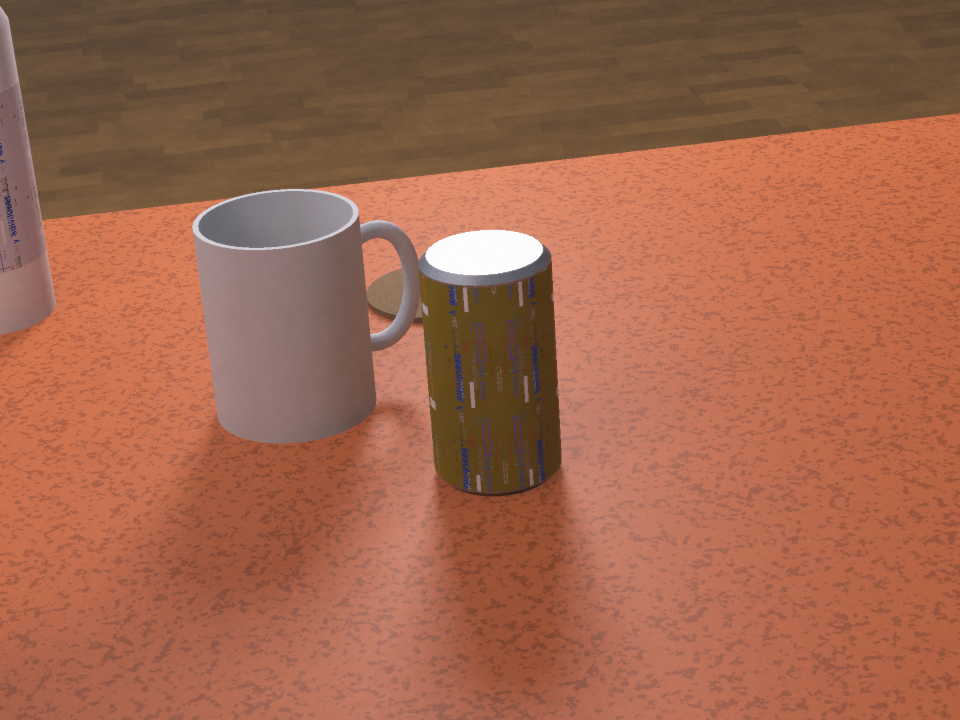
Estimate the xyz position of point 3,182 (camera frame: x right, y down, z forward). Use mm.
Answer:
(-287, -107, 1207)

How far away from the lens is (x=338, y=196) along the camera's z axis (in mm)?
1100

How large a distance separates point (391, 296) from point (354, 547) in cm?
29.9

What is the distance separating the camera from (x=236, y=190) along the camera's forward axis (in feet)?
10.97

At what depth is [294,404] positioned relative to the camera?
1073 mm

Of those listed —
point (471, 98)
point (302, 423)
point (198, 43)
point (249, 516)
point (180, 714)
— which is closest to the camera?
point (180, 714)

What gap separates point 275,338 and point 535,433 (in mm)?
154

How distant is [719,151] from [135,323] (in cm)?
46.4

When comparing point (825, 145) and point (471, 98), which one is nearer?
point (825, 145)

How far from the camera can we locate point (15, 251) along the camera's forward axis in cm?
122.6

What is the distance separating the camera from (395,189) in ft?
4.70

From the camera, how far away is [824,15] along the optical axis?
4.07 meters

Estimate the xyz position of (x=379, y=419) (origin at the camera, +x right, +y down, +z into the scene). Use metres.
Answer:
(-0.055, 0.033, 1.102)

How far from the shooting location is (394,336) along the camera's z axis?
113.0cm

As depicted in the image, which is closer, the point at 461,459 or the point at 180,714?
the point at 180,714

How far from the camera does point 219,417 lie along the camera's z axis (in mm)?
1107

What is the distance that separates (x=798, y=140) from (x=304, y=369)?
21.59 inches
